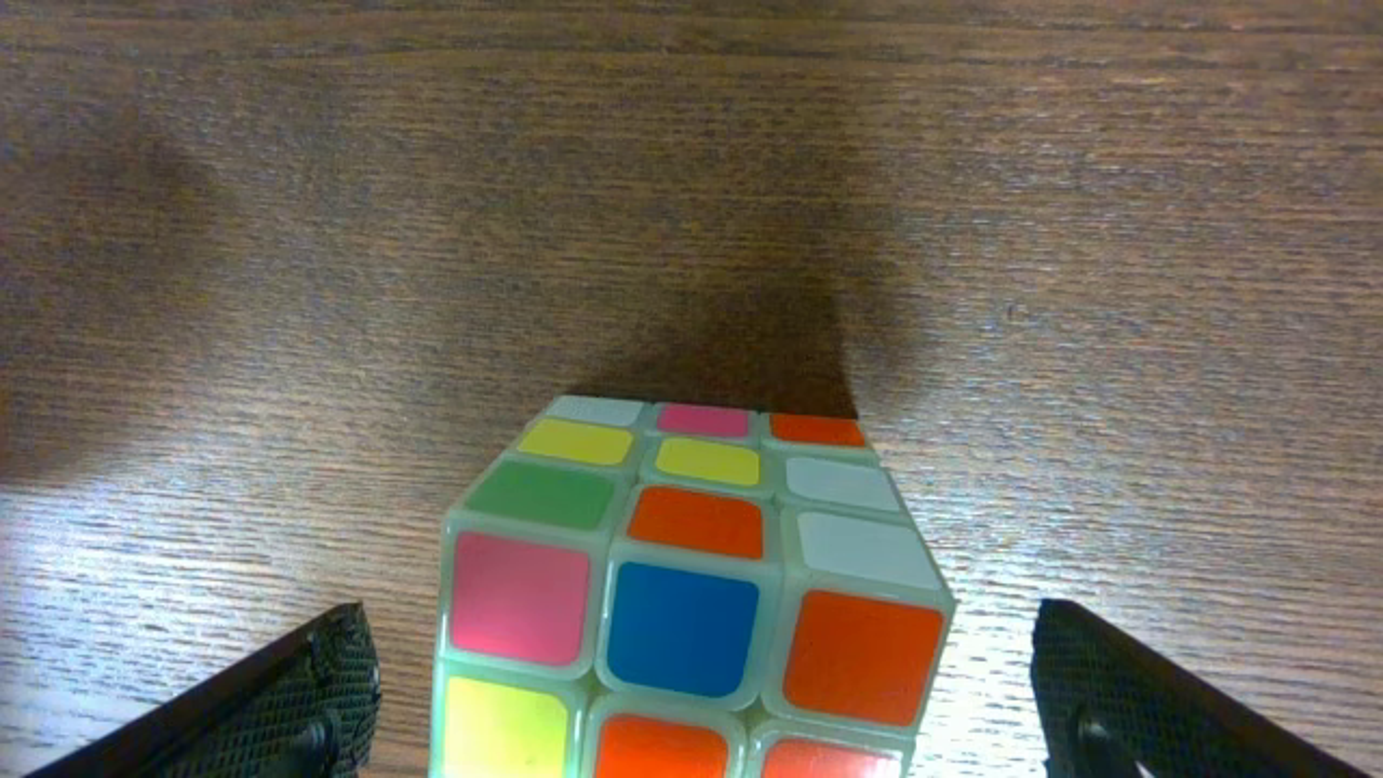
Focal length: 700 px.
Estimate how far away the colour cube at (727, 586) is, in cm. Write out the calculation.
True span ≈ 5.4 cm
Endpoints: (441, 586), (945, 586)
Apparent span = 945 - 441 = 504 px
Distance from the camera = focal length * true span / apparent span = 700 * 5.4 / 504 = 7.5 cm
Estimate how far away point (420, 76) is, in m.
0.118
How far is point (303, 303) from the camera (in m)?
0.130
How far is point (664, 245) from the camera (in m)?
0.121
